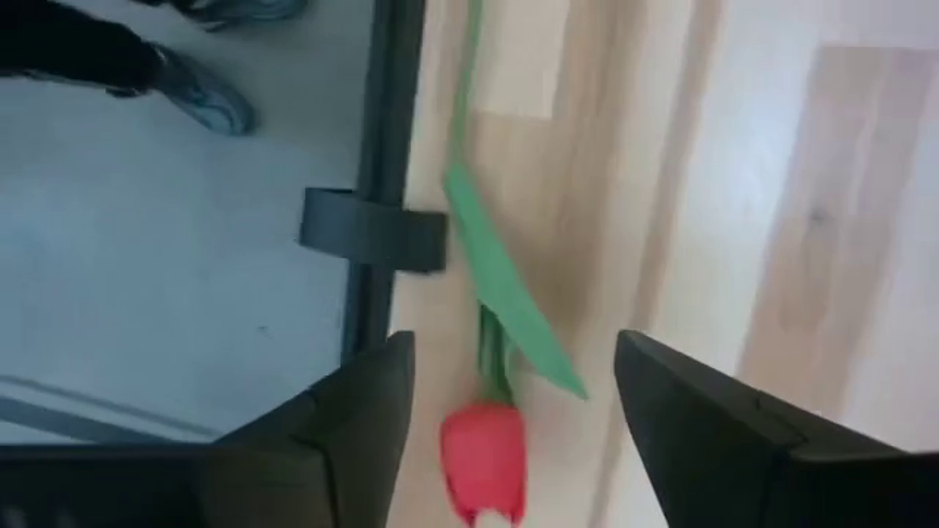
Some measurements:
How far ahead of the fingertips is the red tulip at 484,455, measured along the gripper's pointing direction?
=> 46 mm
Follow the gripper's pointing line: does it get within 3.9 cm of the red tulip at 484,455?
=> no
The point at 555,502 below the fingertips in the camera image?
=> yes
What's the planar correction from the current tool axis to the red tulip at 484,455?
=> left by 5 mm, down by 73 mm
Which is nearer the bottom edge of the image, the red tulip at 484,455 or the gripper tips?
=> the red tulip at 484,455
